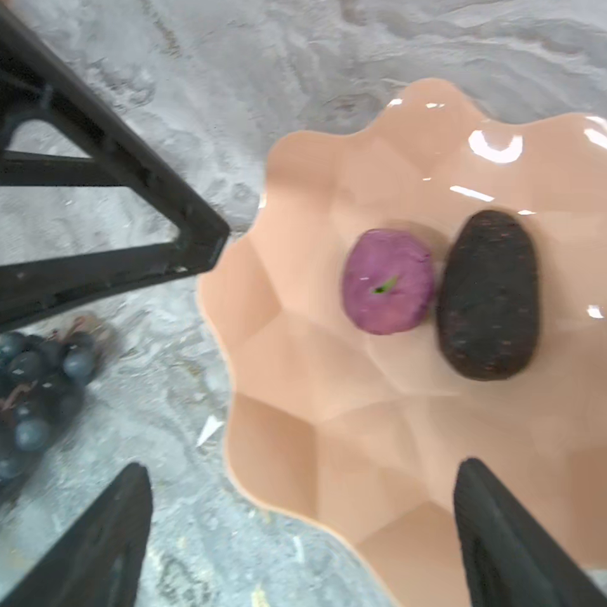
camera depth of the purple fruit ... 23.0 cm
camera depth of the fruit bowl ... 23.9 cm
the purple fruit aperture needed ... 5.1 cm
